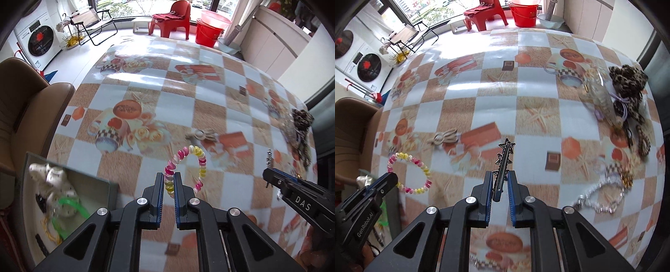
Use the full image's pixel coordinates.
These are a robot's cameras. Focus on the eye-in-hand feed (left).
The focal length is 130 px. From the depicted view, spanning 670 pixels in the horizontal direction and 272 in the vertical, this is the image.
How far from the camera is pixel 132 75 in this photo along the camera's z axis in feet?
0.80

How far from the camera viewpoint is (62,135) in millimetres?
188

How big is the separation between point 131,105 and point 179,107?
8.6cm

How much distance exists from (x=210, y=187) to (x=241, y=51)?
1.82m

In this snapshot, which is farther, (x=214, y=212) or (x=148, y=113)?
(x=148, y=113)

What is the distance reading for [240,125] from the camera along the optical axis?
0.23 metres

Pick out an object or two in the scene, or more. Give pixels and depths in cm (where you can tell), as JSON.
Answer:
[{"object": "green ring", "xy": [80, 209]}, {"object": "white dotted scrunchie", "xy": [54, 179]}, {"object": "open box", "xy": [94, 188], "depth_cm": 16.4}, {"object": "brown chair", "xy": [25, 117]}]

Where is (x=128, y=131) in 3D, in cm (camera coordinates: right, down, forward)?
(-6.6, -1.9, 20.4)

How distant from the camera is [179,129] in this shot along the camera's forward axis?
0.21m

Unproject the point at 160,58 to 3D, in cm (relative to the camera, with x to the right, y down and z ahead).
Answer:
(-2.2, -20.3, 26.3)

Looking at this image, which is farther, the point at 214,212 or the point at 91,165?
the point at 91,165

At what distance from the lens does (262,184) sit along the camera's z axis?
194 millimetres

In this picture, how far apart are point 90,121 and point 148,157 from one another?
0.13 m

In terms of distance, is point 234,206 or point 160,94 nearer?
point 234,206

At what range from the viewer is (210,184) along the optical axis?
0.19 m

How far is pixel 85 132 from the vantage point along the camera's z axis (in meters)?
0.20

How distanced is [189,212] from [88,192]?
6.63 inches

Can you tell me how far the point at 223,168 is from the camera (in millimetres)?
199
